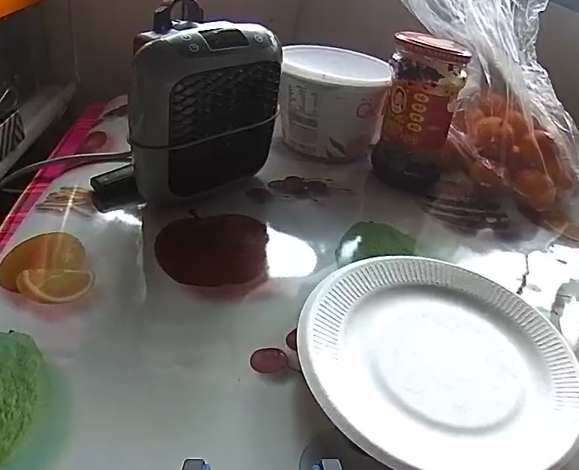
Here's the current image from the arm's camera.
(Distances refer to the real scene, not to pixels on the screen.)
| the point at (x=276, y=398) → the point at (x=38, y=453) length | 13 centimetres |
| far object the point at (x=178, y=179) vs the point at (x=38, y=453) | The point at (x=178, y=179) |
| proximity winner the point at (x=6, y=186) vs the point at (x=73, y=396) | The point at (x=73, y=396) |
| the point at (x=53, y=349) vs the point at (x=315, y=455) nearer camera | The point at (x=315, y=455) |
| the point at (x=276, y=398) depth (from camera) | 24 centimetres |
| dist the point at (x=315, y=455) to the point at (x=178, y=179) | 21 centimetres |
